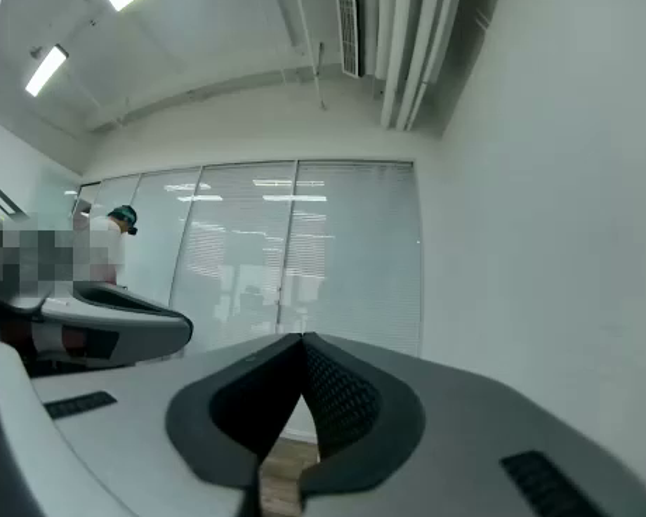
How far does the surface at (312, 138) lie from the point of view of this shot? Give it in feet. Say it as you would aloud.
Six feet
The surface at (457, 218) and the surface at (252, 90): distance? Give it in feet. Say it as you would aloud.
Nine feet
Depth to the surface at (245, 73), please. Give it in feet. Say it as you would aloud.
Six feet
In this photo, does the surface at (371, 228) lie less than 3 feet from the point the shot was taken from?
Nope
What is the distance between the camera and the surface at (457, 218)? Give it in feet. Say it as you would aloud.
Five feet
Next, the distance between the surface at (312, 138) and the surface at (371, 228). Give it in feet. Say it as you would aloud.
Four feet
